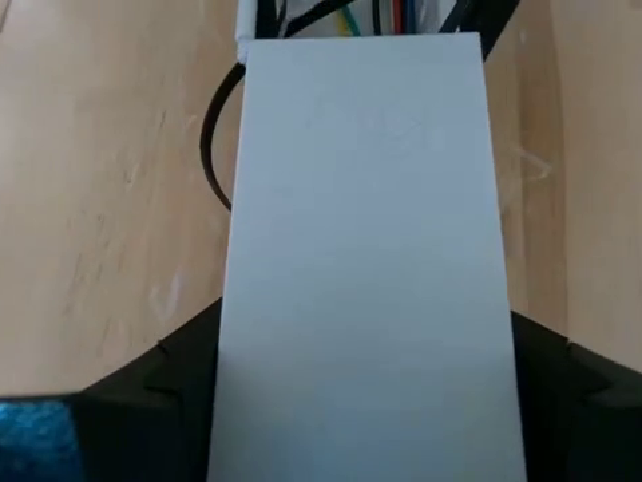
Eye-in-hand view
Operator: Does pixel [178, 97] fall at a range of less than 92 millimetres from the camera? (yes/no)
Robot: No.
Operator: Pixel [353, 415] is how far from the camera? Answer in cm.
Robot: 7.3 centimetres.
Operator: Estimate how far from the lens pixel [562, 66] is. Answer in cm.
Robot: 17.1 centimetres.
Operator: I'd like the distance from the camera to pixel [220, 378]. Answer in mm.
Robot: 75 millimetres.
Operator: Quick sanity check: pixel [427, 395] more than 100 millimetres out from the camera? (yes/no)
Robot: No.
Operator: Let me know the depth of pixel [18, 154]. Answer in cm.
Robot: 17.8 centimetres.
